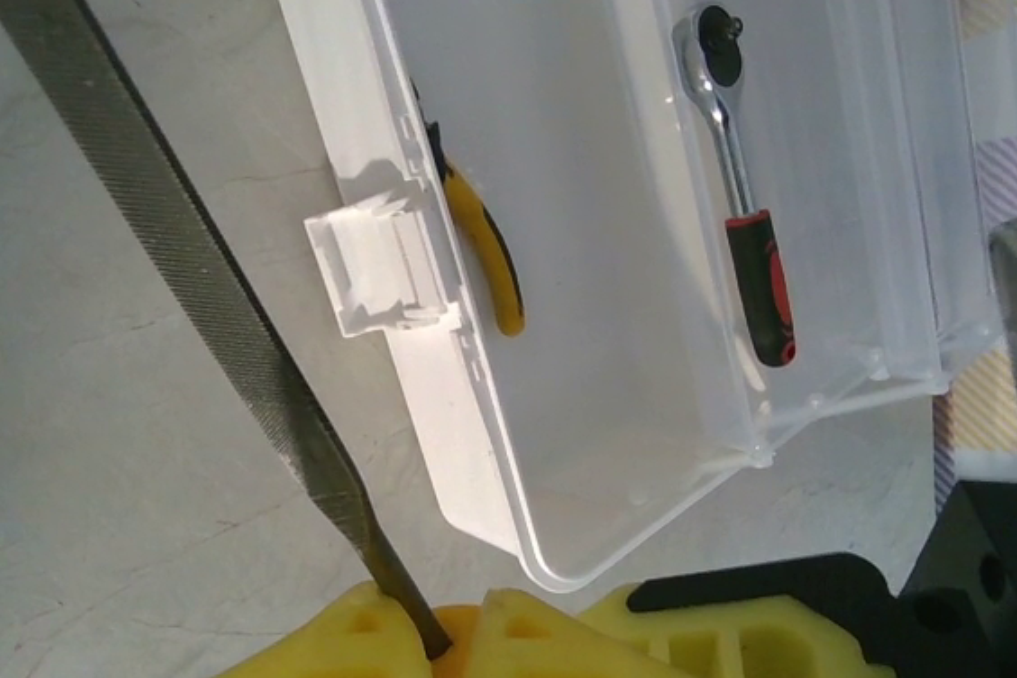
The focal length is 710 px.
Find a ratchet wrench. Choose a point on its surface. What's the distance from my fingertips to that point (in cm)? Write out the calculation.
Where the fingertips would meet: at (450, 634), depth ≈ 9.3 cm
Ratchet wrench: at (704, 38), depth ≈ 26.7 cm
Forward = object depth - fingertip depth = 26.7 - 9.3 = 17.4 cm
Right of the fingertips ≈ 9.8 cm
Down from the fingertips ≈ -16.0 cm
Distance = sqrt(forward^2 + right^2 + down^2) = sqrt(17.4^2 + 9.8^2 + (-16.0)^2) = 25.6 cm
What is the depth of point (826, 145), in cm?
47.7
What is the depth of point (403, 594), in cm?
8.5
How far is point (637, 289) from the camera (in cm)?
37.4
